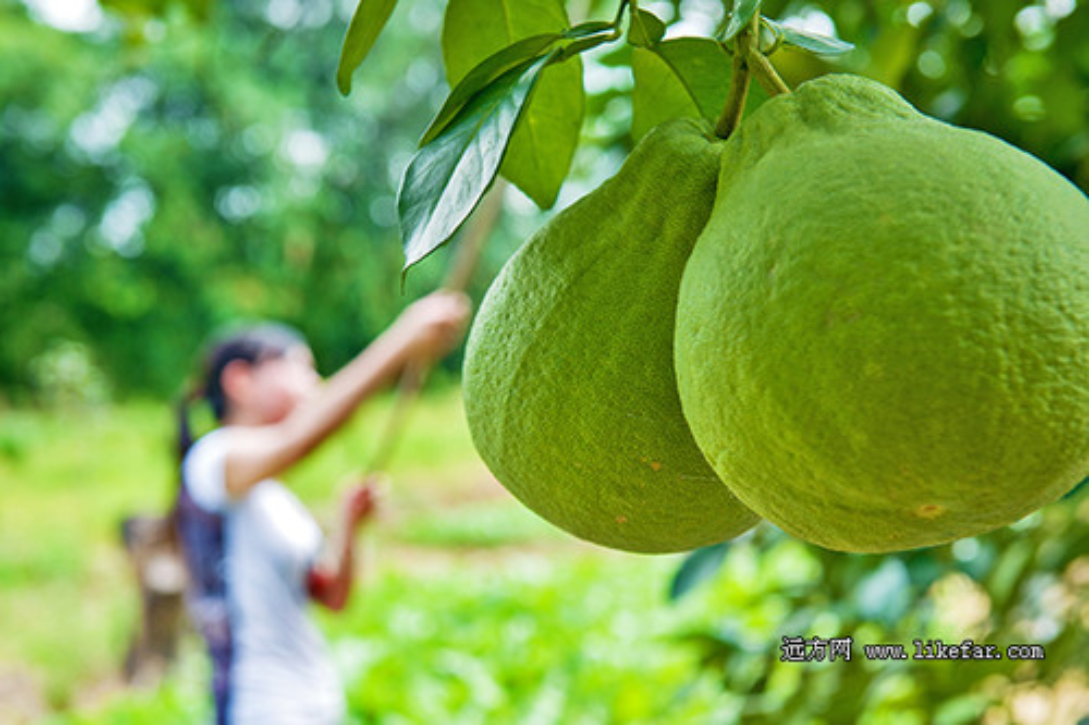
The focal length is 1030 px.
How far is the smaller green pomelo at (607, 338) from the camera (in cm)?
43.4
